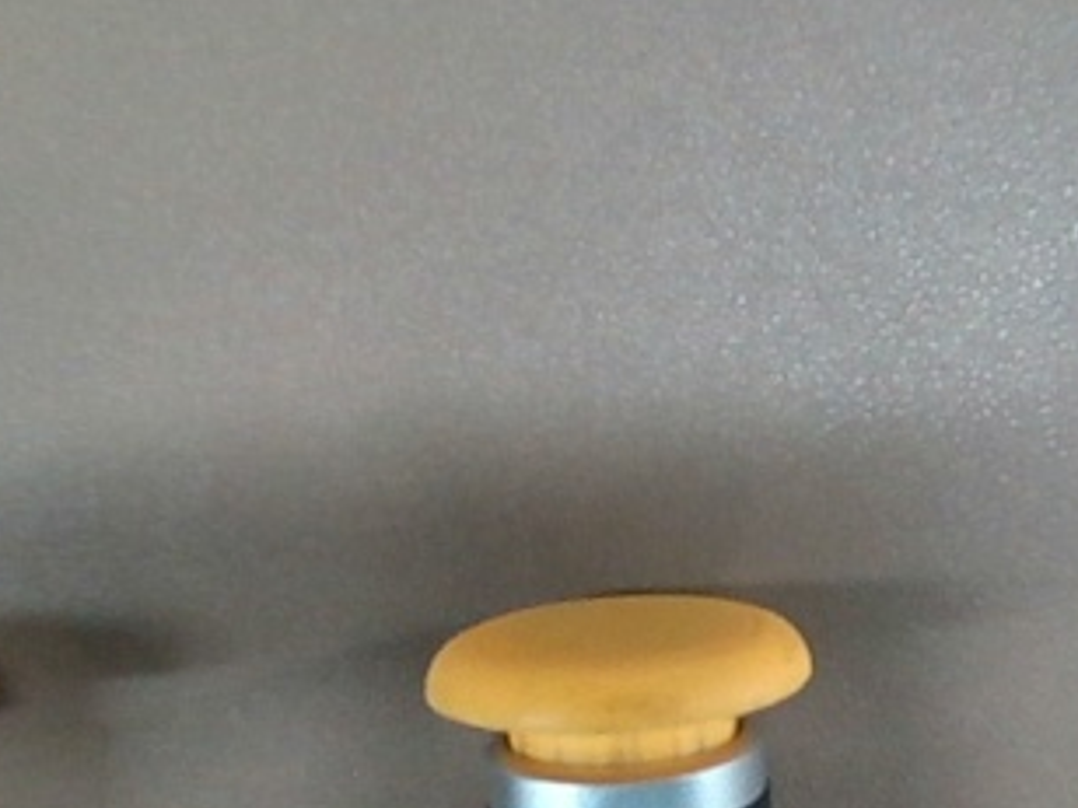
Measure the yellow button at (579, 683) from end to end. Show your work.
Real size ≈ 3.9 cm
Endpoints: (428, 683), (803, 683)
Size in the image = 803 - 428 = 375 px
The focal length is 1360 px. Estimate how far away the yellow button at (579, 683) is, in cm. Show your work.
Depth = focal length * real size / size in the image = 1360 * 3.9 / 375 = 14.1 cm
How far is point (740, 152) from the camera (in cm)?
15.5
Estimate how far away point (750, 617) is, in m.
0.151
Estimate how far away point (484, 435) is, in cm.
15.8
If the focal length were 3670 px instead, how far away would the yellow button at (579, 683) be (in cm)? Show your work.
Depth = focal length * real size / size in the image = 3670 * 3.9 / 375 = 38.2 cm
